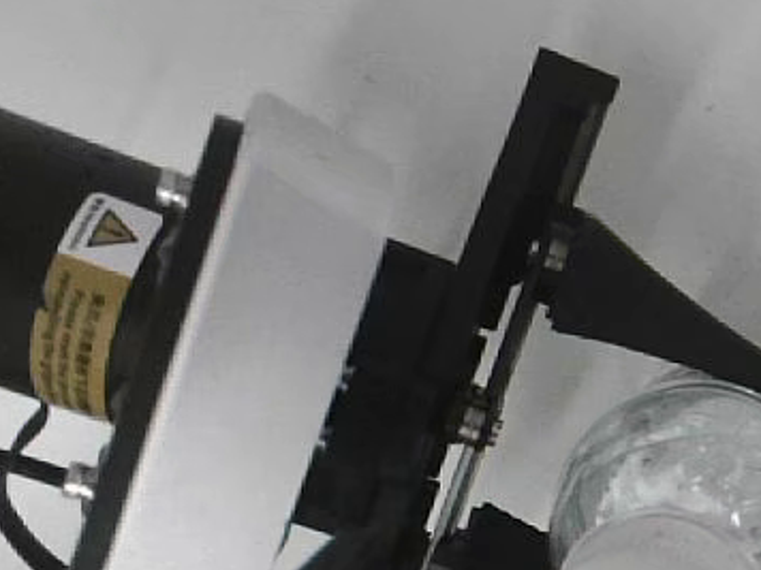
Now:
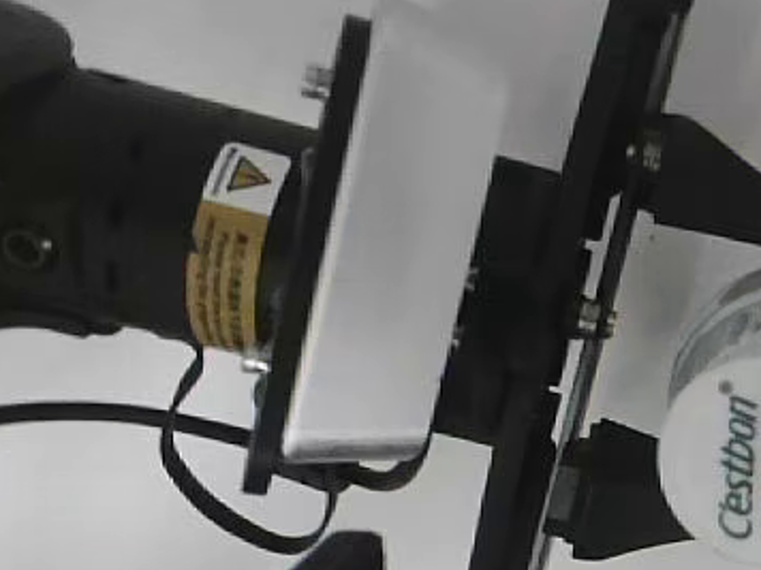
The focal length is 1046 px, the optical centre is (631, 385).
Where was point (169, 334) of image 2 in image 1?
[9, 386]
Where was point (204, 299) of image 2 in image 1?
[49, 360]
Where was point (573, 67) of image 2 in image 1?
[491, 123]
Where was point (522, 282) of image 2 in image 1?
[401, 385]
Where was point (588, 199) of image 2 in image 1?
[483, 298]
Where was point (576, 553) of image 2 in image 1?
out of view
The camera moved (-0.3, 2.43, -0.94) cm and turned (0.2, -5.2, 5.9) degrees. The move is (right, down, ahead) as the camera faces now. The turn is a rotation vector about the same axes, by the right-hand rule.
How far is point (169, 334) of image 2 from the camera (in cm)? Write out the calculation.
Match in image 1: (9, 386)
Lens distortion: small
Corrected for the turn = (9, 386) rotated by (-0.2, 5.2, -5.9) degrees = (134, 446)
Parallax in y = 446 − 334 = 112 px
Pixels from centre = 446 − 385 = 61 px
Depth = (focal length × move down − pixels from centre × move ahead) / parallax = (1046 × 2.43 − 61 × (-0.94)) / 112 = (2541.78 − (-57.34)) / 112 = 2599.12 / 112 = 23.2 cm
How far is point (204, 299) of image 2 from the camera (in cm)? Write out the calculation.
Match in image 1: (49, 360)
Lens distortion: small
Corrected for the turn = (49, 360) rotated by (-0.2, 5.2, -5.9) degrees = (168, 417)
Parallax in y = 417 − 299 = 118 px
Pixels from centre = 417 − 385 = 32 px
Depth = (focal length × move down − pixels from centre × move ahead) / parallax = (1046 × 2.43 − 32 × (-0.94)) / 118 = (2541.78 − (-30.08)) / 118 = 2571.86 / 118 = 21.8 cm
